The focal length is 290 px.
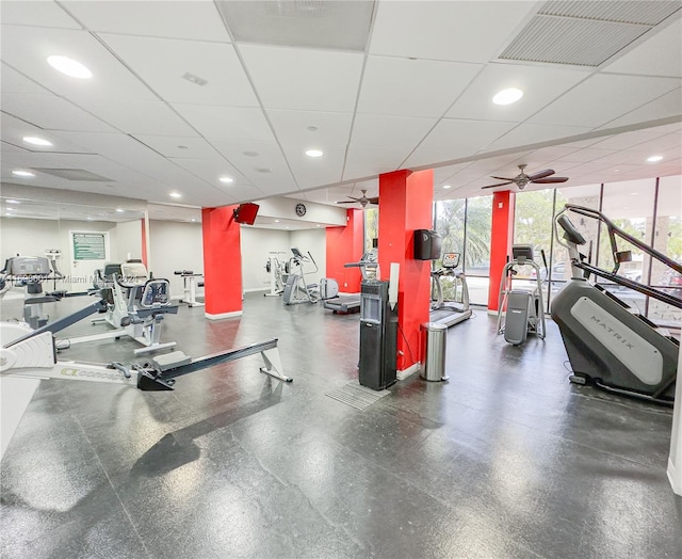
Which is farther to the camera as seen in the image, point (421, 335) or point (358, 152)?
point (421, 335)

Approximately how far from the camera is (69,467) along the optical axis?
2240 mm

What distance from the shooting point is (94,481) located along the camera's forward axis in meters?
2.10

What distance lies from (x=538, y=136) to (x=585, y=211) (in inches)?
68.7

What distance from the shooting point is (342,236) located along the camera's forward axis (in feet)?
33.7

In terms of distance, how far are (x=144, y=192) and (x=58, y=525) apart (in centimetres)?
523

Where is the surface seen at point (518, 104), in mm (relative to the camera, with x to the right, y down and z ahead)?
(1301, -1286, 2154)

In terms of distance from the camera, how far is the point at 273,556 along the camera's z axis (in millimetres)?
1560

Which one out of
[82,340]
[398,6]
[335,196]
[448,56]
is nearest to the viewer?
[398,6]

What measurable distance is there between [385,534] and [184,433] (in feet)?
6.38

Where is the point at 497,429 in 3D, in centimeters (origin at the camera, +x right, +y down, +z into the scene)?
(145, 139, 273)

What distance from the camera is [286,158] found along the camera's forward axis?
3521 mm

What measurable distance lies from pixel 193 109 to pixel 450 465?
11.1 ft

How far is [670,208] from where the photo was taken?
608 centimetres

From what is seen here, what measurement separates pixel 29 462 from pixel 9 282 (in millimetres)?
4251

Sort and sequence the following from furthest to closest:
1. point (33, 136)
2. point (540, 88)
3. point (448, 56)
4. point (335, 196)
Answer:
point (335, 196) → point (33, 136) → point (540, 88) → point (448, 56)

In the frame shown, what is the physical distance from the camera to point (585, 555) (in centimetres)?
157

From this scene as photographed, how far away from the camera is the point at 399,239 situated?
3.77 meters

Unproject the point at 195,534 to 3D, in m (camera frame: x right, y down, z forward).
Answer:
(-0.83, 1.46, 1.69)

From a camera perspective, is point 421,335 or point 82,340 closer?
point 421,335

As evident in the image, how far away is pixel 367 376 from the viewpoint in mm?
3596

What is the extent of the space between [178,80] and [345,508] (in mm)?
2925
